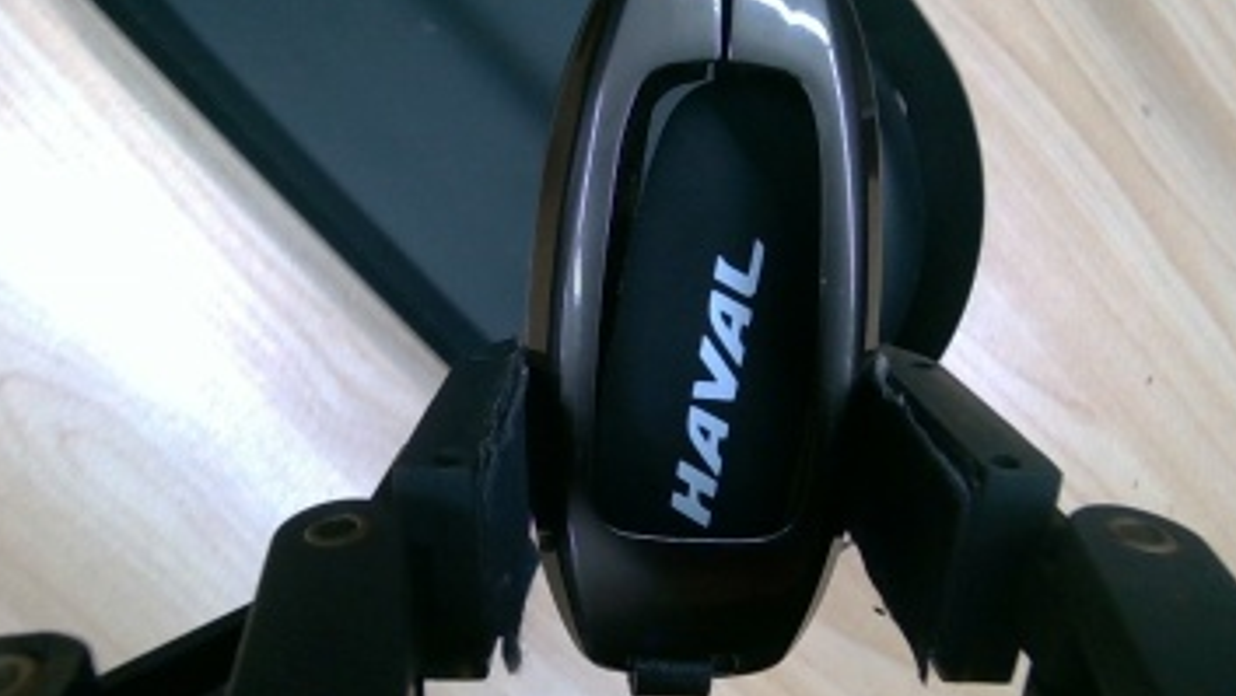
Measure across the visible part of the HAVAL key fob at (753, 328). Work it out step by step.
True size ≈ 3.7 cm
Edge pixels: (529, 308), (874, 340)
Size in the image = √((874 - 529)² + (340 - 308)²) = 346 px
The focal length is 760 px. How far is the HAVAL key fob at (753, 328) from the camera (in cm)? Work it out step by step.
Distance from the camera = focal length × true size / size in the image = 760 × 3.7 / 346 = 8.1 cm
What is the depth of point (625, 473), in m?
0.083
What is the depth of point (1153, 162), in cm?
25.1
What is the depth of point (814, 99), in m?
0.075
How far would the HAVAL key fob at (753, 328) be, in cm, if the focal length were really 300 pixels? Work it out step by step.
Distance from the camera = focal length × true size / size in the image = 300 × 3.7 / 346 = 3.2 cm
